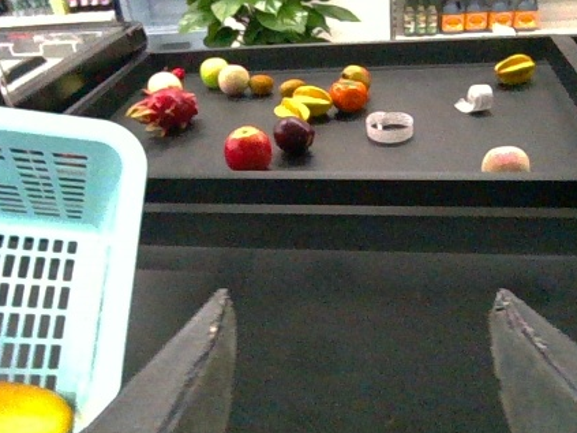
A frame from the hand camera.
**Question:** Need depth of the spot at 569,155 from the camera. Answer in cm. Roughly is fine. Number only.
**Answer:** 99

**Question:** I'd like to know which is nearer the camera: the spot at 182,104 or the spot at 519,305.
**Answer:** spot at 519,305

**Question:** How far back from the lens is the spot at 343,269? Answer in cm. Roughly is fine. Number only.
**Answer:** 80

